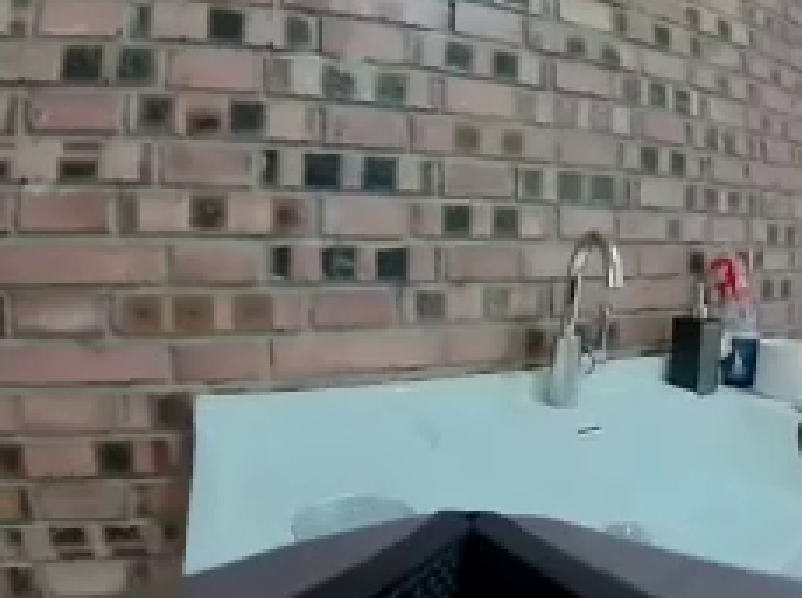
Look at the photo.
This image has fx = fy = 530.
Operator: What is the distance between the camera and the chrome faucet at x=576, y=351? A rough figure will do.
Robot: Approximately 759 millimeters
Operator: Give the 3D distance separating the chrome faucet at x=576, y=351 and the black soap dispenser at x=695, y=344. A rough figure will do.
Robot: Approximately 239 millimeters
